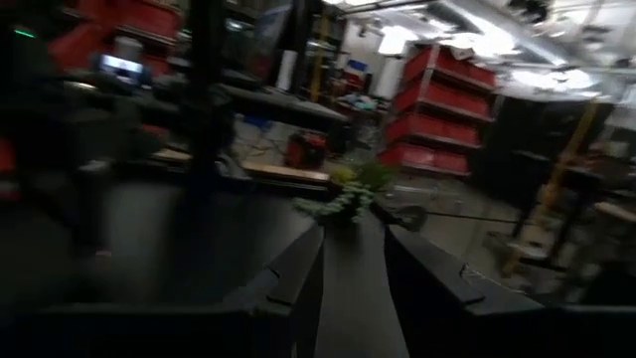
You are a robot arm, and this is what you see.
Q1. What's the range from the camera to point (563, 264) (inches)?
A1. 106.0 inches, roughly.

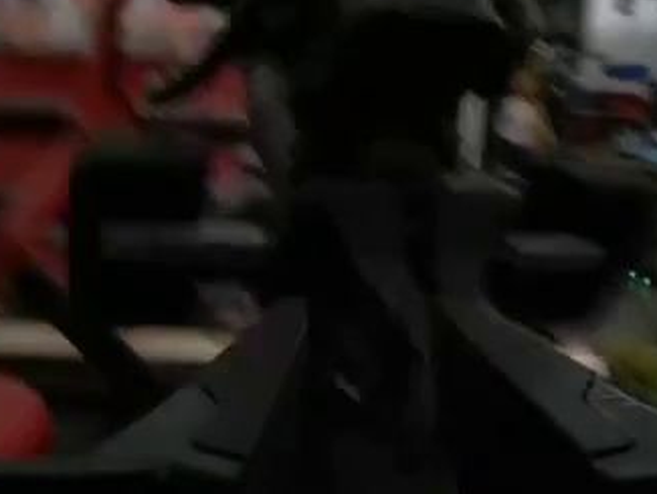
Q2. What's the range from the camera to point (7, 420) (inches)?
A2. 17.7 inches, roughly.

